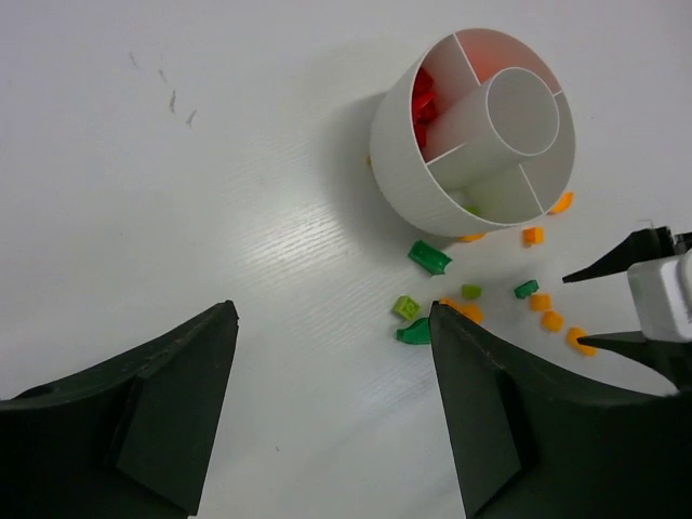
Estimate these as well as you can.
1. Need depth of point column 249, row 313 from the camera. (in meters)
About 0.323 meters
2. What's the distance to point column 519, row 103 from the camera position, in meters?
About 0.311 meters
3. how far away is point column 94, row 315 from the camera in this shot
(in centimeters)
About 28.6 centimeters
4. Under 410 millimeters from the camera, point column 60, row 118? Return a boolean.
True
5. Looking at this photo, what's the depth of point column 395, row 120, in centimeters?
About 29.6 centimeters
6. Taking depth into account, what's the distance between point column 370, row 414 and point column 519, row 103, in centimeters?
About 26.9 centimeters
